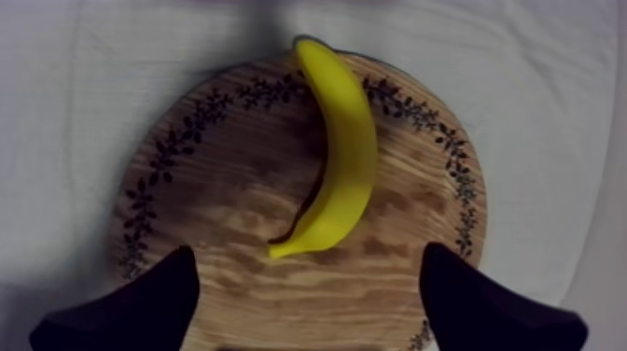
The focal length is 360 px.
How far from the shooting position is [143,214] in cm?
22.4

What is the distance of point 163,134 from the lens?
21.5 centimetres

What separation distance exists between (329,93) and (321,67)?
0.017m

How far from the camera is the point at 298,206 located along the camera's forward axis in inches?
10.14

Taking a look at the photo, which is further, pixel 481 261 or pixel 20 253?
pixel 481 261

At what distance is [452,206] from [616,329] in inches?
12.25

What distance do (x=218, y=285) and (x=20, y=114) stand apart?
0.197 metres

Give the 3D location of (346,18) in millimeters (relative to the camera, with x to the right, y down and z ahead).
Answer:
(16, -110, 234)

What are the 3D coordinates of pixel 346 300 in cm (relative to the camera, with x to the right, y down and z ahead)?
(1.9, 10.1, 28.7)

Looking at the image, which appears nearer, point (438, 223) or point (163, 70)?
point (163, 70)

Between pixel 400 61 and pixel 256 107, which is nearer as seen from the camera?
pixel 256 107

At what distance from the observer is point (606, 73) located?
31.6 cm

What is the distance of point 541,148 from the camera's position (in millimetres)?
309

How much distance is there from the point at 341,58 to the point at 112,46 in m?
0.154

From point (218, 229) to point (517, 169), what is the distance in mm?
266

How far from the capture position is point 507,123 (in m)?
0.290

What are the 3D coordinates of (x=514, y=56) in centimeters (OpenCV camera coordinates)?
(16.9, -10.7, 27.7)

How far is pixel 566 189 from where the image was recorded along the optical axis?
334mm

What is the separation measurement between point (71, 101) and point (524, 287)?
0.464 metres

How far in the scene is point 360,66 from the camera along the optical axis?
23.7 centimetres

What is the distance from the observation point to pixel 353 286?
0.285 metres
